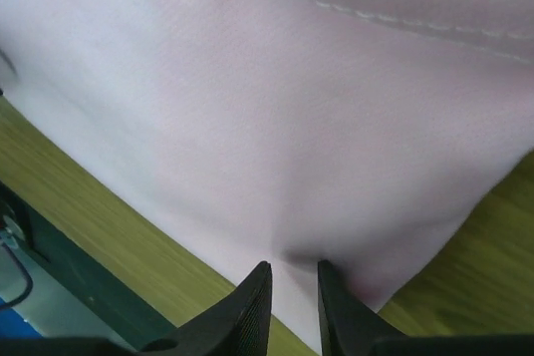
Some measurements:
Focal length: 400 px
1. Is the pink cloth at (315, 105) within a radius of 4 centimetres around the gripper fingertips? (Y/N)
N
